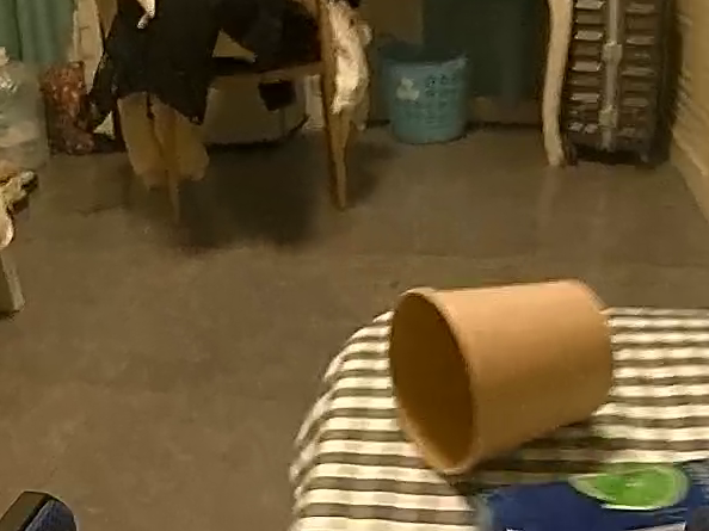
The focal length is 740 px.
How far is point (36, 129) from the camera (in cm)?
242.9
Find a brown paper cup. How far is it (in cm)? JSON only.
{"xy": [499, 371], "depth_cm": 30.8}
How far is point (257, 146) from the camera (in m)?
2.404
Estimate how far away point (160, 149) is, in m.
1.890
